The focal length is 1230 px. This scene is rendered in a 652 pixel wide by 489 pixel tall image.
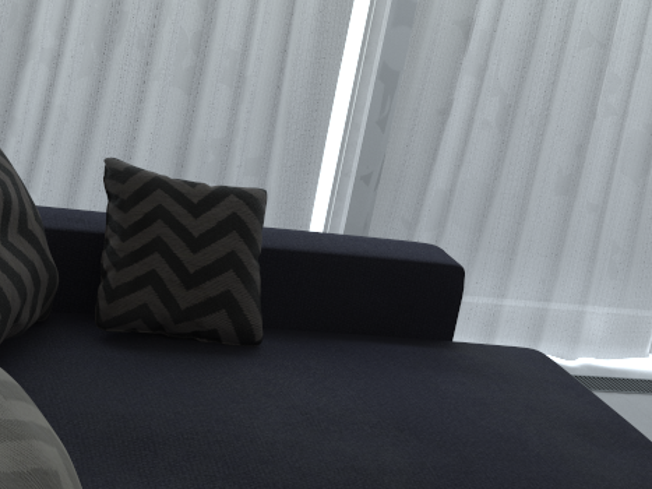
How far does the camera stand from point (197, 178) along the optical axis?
3.69 m

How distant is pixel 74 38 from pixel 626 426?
5.74ft

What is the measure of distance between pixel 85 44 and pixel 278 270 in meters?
0.89

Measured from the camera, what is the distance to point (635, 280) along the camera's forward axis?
4291 mm

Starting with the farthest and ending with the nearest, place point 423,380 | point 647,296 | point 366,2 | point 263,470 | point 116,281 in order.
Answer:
point 647,296 > point 366,2 > point 423,380 > point 116,281 > point 263,470

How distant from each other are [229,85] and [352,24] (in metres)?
0.46

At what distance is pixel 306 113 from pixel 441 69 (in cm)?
44

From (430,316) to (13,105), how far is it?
1259mm

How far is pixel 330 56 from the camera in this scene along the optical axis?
3669 mm

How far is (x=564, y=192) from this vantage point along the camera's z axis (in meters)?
4.04

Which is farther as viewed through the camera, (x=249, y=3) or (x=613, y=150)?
(x=613, y=150)

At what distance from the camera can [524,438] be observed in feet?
9.21

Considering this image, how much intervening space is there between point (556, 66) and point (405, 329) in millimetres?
1096

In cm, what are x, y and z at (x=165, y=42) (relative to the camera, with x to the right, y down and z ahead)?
(-46, -57, 351)

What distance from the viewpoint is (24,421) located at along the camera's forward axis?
5.54 feet

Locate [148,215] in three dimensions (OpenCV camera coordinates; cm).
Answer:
(-41, -6, 286)

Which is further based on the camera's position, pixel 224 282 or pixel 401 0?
pixel 401 0

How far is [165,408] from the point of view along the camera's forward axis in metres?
2.50

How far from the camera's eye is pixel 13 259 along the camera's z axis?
2.54 m

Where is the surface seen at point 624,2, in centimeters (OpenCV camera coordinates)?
(96, -77, 395)

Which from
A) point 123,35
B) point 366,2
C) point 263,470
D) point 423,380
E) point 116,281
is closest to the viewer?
point 263,470

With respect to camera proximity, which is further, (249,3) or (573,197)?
(573,197)

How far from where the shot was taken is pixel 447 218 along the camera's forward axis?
3.93m
